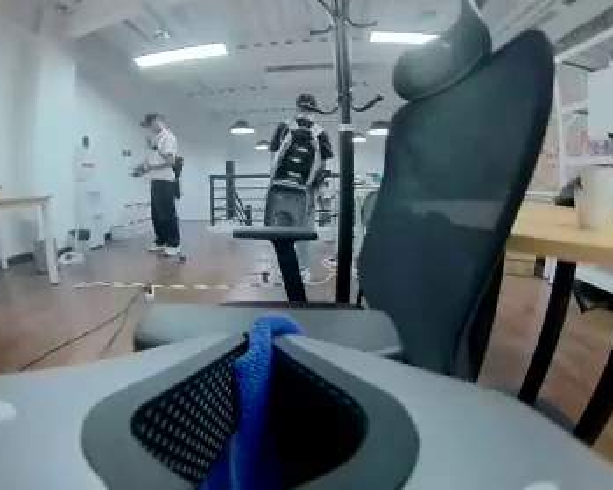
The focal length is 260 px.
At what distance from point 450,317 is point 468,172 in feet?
0.692

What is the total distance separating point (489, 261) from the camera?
31.2 cm

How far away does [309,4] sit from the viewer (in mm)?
2100

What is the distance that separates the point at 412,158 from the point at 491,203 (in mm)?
302

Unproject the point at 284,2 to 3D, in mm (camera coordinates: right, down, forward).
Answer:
(-129, -2526, 2060)

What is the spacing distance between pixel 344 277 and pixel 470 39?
727 millimetres

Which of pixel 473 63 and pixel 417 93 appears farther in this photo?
pixel 417 93

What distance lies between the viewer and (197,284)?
6.447 feet

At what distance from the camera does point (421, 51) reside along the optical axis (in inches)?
20.45

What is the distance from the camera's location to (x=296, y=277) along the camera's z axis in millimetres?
841

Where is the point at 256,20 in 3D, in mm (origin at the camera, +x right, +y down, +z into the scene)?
(-484, -2560, 2302)

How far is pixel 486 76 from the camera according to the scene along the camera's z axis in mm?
329

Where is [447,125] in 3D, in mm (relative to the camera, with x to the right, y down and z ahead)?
(276, -216, 450)

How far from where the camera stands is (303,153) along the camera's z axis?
5.172ft

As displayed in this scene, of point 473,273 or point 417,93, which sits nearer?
point 473,273

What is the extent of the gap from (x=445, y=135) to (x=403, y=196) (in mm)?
170

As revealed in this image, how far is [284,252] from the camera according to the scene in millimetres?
814

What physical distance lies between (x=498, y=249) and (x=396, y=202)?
0.330 m

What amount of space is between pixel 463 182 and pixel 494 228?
0.337ft

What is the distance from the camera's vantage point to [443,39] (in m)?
0.430
